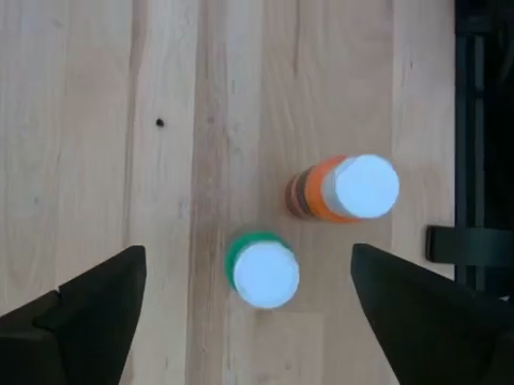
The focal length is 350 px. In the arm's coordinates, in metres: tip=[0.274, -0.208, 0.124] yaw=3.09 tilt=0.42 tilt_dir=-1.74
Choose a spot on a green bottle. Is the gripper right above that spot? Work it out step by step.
Green bottle: at (262, 271)
Going straight down, the gripper lands at: (221, 236)
Error right in the image ≈ 0.010 m
Error up in the image ≈ -0.008 m
Image right, in the arm's axes = (cos(yaw), sin(yaw)) = (cos(3.09), sin(3.09)) = (-0.999, 0.052)
Image up, in the arm's axes = (-sin(yaw), cos(yaw)) = (-0.052, -0.999)
Move = error right × image right + error up × image up = 0.010 × (-0.999, 0.052) + (-0.008) × (-0.052, -0.999) = (-0.010, 0.009) m
New position = tip + move = (0.274, -0.208) + (-0.010, 0.009) = (0.264, -0.199) m
Length of the move = √((-0.010)² + 0.009²) = 0.013 m
Lined up (within 0.02 m)? 0.013 < 0.02, so yes
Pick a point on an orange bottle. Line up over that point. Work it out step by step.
Orange bottle: at (341, 190)
Going straight down, the gripper lands at: (221, 236)
Error right in the image ≈ 0.043 m
Error up in the image ≈ 0.023 m
Image right, in the arm's axes = (cos(yaw), sin(yaw)) = (cos(3.09), sin(3.09)) = (-0.999, 0.052)
Image up, in the arm's axes = (-sin(yaw), cos(yaw)) = (-0.052, -0.999)
Move = error right × image right + error up × image up = 0.043 × (-0.999, 0.052) + 0.023 × (-0.052, -0.999) = (-0.044, -0.021) m
New position = tip + move = (0.274, -0.208) + (-0.044, -0.021) = (0.230, -0.229) m
Length of the move = √((-0.044)² + (-0.021)²) = 0.049 m
Lined up already (within 0.02 m)? 0.049 ≥ 0.02, so no
